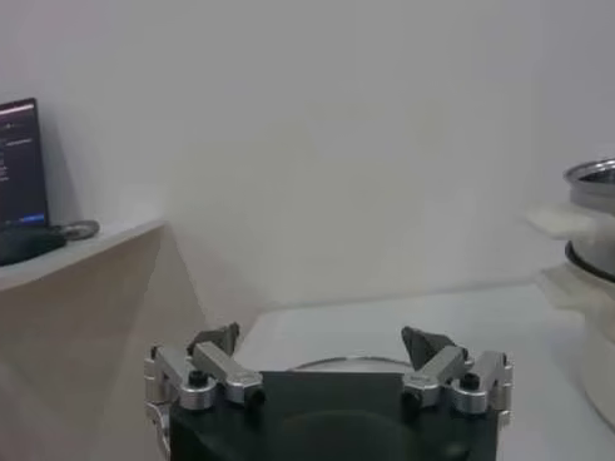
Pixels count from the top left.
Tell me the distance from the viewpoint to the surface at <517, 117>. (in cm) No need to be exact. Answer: 66
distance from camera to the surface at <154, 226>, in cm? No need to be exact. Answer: 77
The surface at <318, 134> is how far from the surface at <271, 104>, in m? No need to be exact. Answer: 0.10
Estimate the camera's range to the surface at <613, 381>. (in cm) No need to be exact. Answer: 34
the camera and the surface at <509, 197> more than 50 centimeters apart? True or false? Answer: true
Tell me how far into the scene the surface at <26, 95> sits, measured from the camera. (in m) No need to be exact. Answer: 0.80
